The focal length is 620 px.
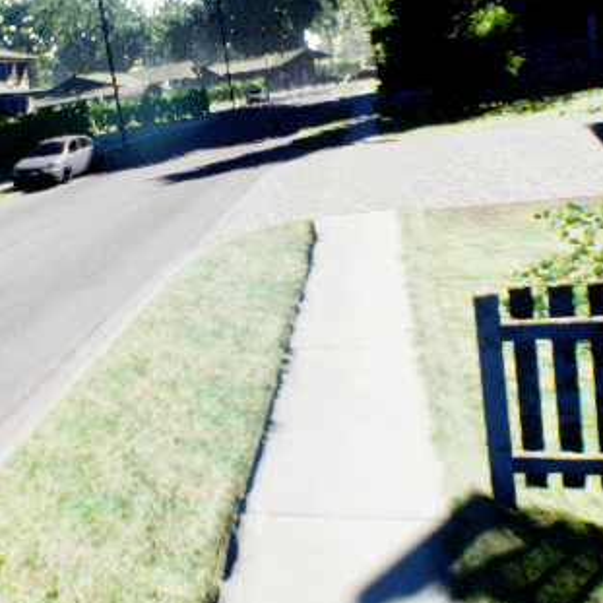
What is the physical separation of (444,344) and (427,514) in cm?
234

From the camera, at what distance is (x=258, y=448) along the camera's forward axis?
4686mm

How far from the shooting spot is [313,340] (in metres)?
6.32

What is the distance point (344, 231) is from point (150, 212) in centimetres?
574

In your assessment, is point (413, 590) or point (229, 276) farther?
point (229, 276)

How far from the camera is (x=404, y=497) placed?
4139 millimetres

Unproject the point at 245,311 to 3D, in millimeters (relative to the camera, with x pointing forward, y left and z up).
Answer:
(7195, 668, -74)

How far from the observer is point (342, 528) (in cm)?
392

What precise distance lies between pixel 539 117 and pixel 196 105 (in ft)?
138

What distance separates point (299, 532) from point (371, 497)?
20.2 inches

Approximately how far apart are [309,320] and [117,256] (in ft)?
16.3

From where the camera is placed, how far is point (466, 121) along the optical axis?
76.2 ft

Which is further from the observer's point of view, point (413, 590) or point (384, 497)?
point (384, 497)

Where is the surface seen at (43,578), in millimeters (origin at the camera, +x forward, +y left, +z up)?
(3629, 1468, -1529)

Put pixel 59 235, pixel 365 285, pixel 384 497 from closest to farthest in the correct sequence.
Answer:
1. pixel 384 497
2. pixel 365 285
3. pixel 59 235

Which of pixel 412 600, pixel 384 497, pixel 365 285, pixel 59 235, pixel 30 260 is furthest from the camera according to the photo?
pixel 59 235

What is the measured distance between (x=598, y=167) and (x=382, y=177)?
161 inches

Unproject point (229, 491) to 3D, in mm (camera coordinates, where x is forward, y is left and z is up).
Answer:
(4255, 495, -1175)

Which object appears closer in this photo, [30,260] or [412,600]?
[412,600]

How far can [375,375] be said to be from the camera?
5.57 m

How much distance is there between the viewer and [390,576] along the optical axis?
359 centimetres

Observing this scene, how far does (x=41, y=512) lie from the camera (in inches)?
163

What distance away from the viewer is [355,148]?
1958 centimetres
